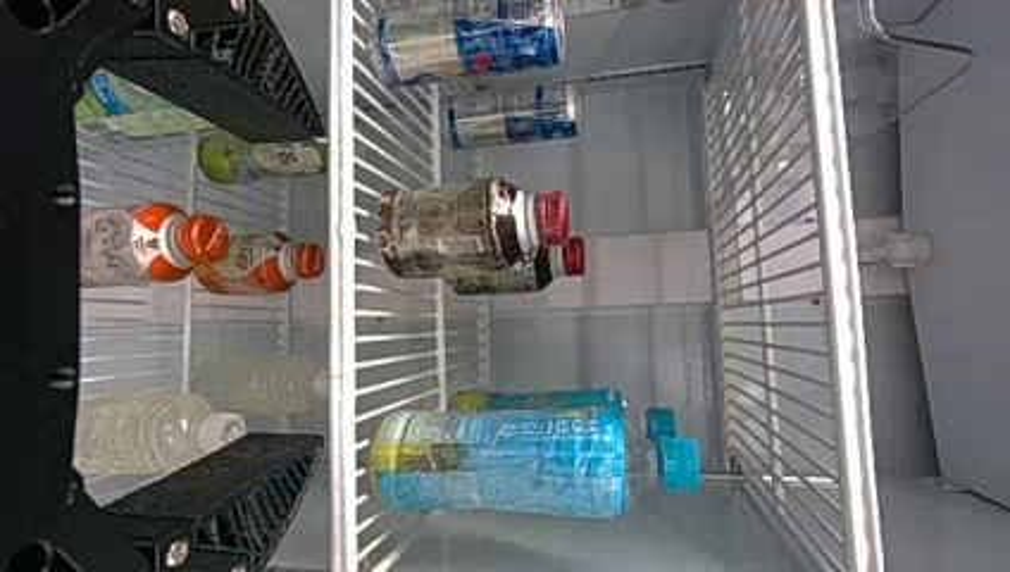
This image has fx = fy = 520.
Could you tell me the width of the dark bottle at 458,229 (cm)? 5.7 cm
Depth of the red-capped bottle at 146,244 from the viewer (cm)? 38.8 cm
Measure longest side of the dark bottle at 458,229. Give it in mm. 129 mm
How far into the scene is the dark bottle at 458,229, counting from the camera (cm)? 33.3 cm
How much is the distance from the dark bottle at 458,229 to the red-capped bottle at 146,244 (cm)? 24.9 cm
